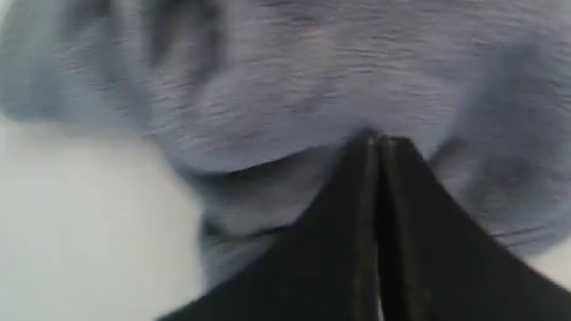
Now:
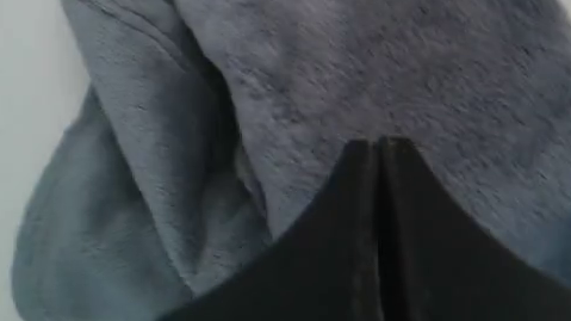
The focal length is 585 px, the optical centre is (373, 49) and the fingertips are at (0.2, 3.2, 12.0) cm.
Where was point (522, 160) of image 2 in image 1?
out of view
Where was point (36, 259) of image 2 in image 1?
[13, 55]
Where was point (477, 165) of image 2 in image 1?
out of view
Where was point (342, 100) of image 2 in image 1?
out of view
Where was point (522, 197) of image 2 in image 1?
[457, 26]
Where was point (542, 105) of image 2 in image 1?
out of view
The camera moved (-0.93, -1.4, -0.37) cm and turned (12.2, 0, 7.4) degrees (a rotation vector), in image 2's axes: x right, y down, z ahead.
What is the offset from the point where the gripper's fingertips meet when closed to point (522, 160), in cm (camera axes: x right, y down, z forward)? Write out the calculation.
Match in image 1: out of view, so can't triangulate
Depth by eye ≈ 15.5 cm
Right of the camera = (x − centre x) × depth ÷ focal length = (522 − 373) × 15.5 ÷ 585 = 3.9 cm
Down from the camera = (y − centre y) × depth ÷ focal length = (160 − 49) × 15.5 ÷ 585 = 2.9 cm
Offset = (right, down, depth) − fingertips = (3.9, 2.9, 15.5) − (0.2, 3.2, 12.0) = (3.7, -0.3, 3.5) cm
Would the fingertips close on that exact spot? no
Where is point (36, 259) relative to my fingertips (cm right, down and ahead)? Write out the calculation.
Match in image 1: (13, 55)
Lens distortion: small, but the point shifts too little to triangulate reliably
Depth by eye ≈ 27.5 cm
Right of the camera ≈ -15.6 cm
Down from the camera ≈ 9.7 cm
Offset = (right, down, depth) − fingertips = (-15.6, 9.7, 27.5) − (0.2, 3.2, 12.0) = (-15.8, 6.5, 15.5) cm
Would the fingertips close on that exact spot? no
